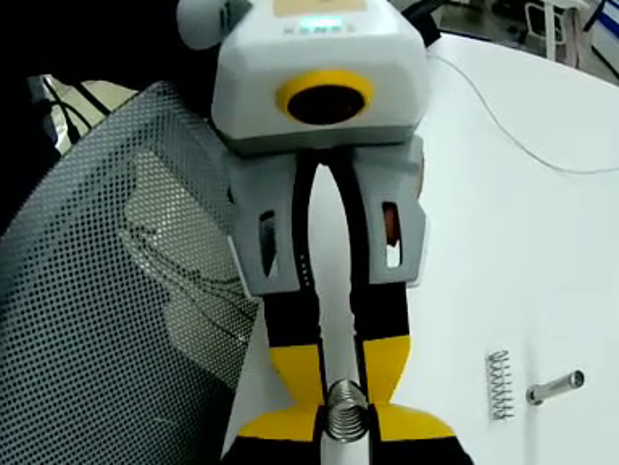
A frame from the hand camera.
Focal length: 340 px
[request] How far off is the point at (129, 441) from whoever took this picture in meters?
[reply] 0.169 m.
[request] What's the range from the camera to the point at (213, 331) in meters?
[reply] 0.250 m.
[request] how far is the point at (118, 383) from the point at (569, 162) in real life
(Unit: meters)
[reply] 0.514 m.
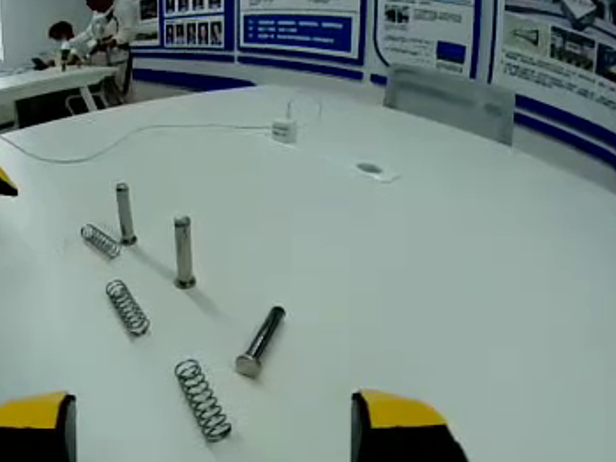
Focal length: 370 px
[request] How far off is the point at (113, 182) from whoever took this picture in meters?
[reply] 0.436 m.
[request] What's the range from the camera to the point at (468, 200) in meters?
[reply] 0.520 m.
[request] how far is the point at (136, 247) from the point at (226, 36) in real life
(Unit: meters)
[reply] 3.149 m.
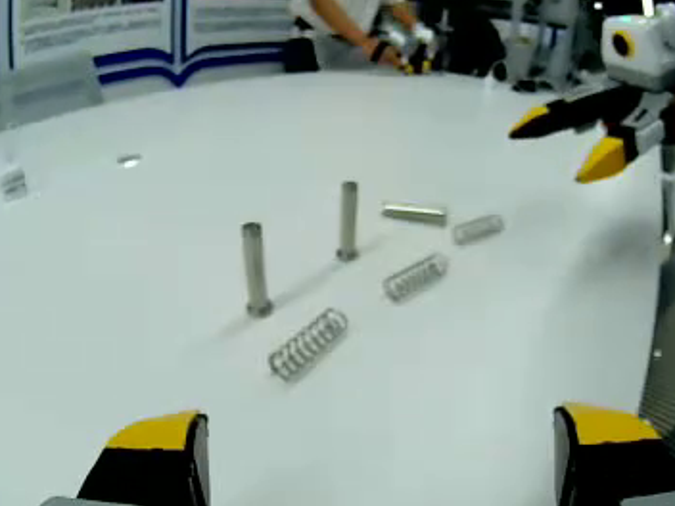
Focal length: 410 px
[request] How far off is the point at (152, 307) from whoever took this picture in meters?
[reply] 0.249 m.
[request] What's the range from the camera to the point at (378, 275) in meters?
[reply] 0.291 m.
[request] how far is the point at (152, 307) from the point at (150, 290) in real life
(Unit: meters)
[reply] 0.019 m.
